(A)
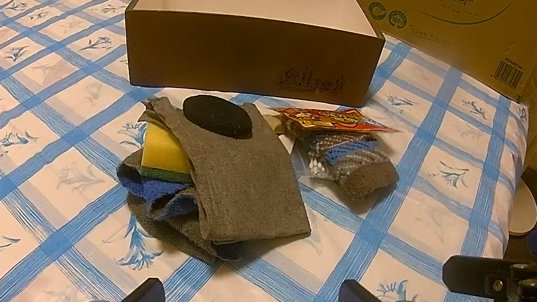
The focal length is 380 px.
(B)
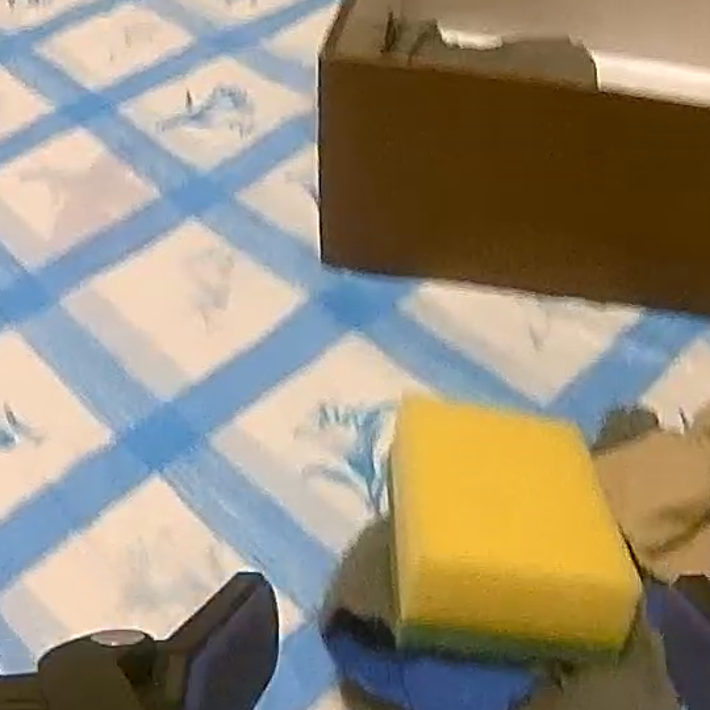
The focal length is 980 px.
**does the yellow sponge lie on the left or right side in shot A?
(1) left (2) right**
1

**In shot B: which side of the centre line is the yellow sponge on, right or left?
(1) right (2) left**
1

